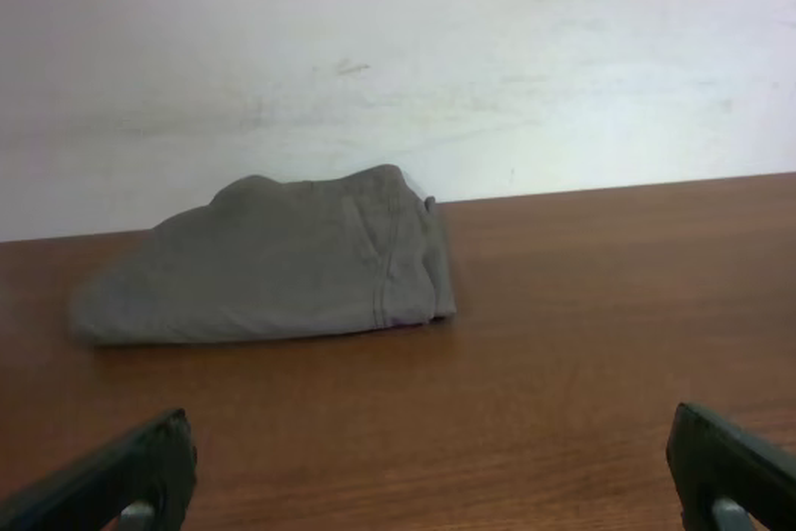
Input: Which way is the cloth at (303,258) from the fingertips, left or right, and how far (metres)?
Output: It's 0.12 metres to the left.
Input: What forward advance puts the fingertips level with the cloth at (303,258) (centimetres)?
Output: About 34 centimetres, forward only.
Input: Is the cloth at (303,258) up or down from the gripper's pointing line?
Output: Go down.
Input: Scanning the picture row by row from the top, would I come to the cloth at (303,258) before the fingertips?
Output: Yes.
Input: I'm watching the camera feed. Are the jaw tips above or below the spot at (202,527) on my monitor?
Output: In the image, the jaw tips are above the spot at (202,527).
